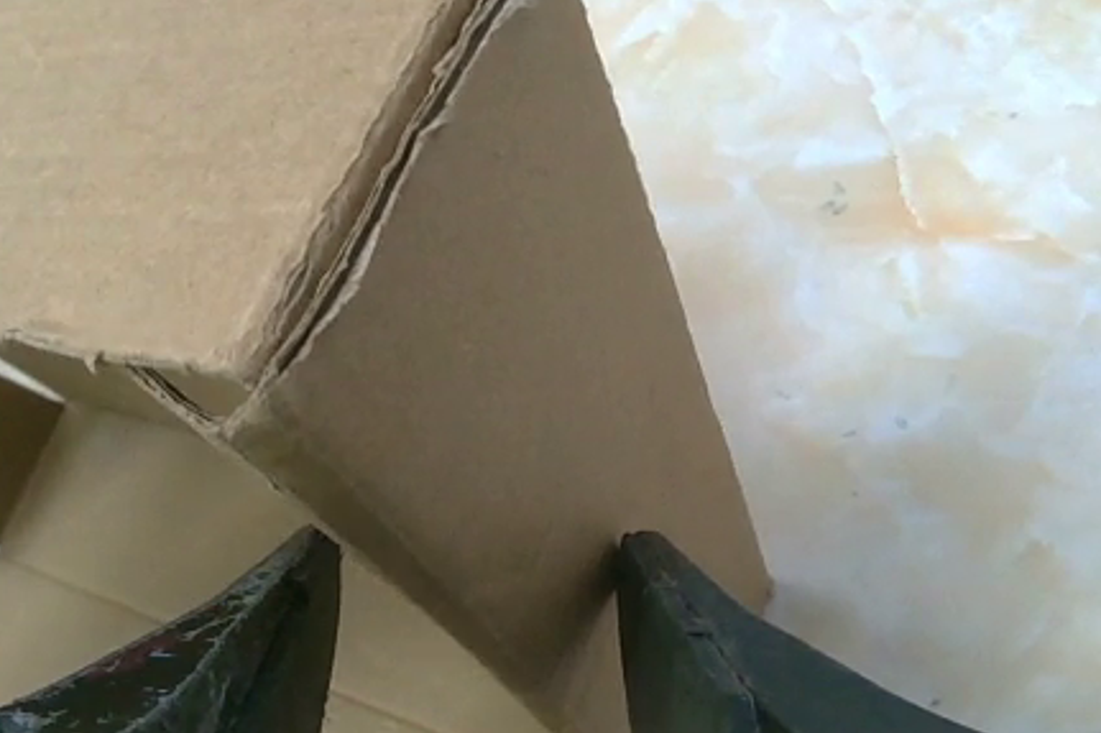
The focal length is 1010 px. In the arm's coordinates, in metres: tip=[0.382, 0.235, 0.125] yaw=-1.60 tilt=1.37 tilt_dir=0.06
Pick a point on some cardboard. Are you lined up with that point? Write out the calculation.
Cardboard: pixel (292, 180)
Spot straight below the gripper: (468, 565)
Gap right in the picture ≈ 0.015 m, after correcting for the viewing angle (in raw pixels, the point is left of the landing spot)
Gap up in the picture ≈ 0.007 m
Picture right, in the arm's axes = (cos(yaw), sin(yaw)) = (cos(-1.60), sin(-1.60)) = (-0.029, -1.000)
Picture up, in the arm's axes = (-sin(yaw), cos(yaw)) = (1.000, -0.029)
Move = gap right · picture right + gap up · picture up = 0.015 · (-0.029, -1.000) + 0.007 · (1.000, -0.029) = (0.007, -0.015) m
Goal = tip + move = (0.382, 0.235) + (0.007, -0.015) = (0.389, 0.220) m
Distance to move = √(0.007² + (-0.015)²) = 0.017 m
Lined up (within 0.02 m)? 0.017 < 0.02, so yes
